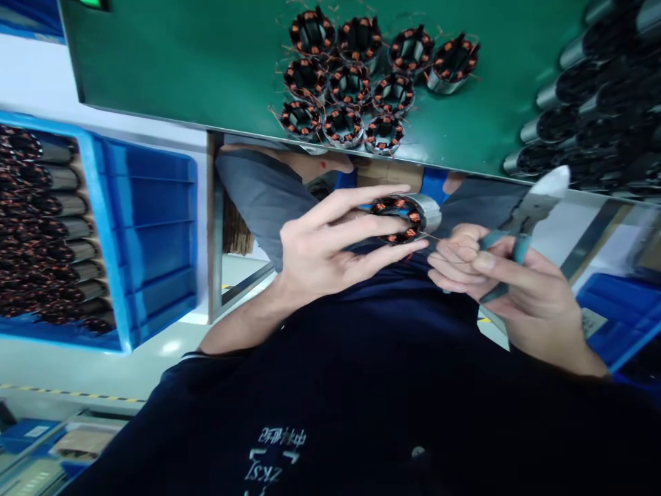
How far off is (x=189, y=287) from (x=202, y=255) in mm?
117

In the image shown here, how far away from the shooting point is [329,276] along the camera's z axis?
183 millimetres

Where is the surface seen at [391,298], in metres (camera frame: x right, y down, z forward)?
(0.096, 0.104, 0.325)

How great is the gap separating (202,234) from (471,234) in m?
0.524

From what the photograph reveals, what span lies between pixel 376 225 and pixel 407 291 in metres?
0.226

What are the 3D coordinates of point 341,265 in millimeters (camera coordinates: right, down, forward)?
(10, 20, 181)

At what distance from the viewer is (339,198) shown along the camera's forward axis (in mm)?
161

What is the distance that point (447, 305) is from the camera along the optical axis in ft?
0.981

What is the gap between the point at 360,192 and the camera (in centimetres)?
15.7

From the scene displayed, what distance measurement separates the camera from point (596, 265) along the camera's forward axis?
40.2 centimetres

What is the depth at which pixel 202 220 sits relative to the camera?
1.629 feet

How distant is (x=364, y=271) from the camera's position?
0.181 m

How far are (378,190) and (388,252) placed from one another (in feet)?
0.214

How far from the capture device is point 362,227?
0.495ft

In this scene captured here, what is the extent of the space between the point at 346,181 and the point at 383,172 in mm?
184

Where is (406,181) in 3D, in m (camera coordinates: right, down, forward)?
(0.353, -0.409, 0.959)

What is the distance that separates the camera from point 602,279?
391mm
